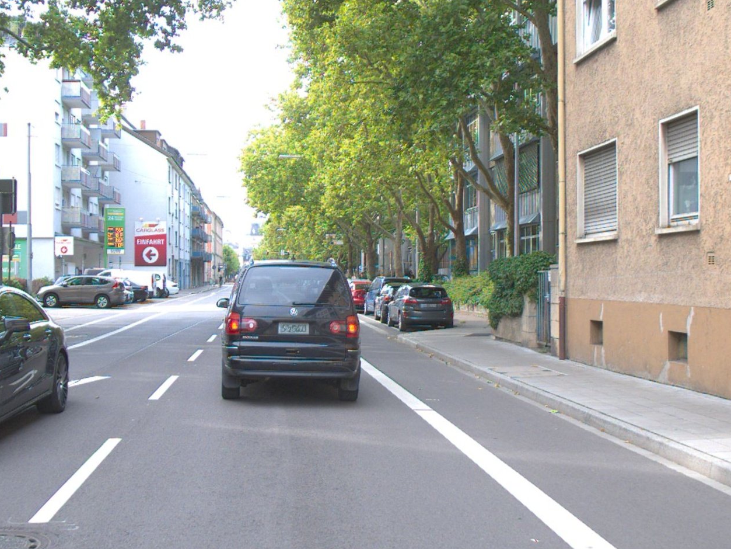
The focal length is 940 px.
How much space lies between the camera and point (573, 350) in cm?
1706

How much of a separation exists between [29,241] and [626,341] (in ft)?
155

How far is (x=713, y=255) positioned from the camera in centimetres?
1193

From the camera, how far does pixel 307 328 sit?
35.7 feet

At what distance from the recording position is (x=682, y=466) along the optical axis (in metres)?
8.04

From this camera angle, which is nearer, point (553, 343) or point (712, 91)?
point (712, 91)

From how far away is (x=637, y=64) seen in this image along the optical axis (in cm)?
1415

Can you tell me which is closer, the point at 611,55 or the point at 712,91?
the point at 712,91

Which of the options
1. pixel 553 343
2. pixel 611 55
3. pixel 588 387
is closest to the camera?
pixel 588 387

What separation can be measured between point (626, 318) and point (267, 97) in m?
54.8

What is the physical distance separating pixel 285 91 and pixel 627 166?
53276 millimetres

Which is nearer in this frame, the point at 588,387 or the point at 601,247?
the point at 588,387

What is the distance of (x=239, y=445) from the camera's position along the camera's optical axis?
8.40 m

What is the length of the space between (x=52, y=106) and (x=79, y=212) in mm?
7280

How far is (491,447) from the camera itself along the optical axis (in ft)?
28.5

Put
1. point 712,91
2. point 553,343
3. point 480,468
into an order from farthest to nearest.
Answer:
1. point 553,343
2. point 712,91
3. point 480,468

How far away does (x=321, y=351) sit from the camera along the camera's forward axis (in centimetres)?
1086

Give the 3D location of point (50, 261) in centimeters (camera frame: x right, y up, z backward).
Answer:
(-2136, 80, -6271)

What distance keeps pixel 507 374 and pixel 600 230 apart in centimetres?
298

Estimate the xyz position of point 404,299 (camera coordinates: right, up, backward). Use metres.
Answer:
(1.22, -0.77, -29.72)

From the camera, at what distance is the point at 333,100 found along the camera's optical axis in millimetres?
48371

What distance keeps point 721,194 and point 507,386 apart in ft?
13.8

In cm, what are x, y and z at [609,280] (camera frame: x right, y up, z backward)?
(390, -10, -1535)
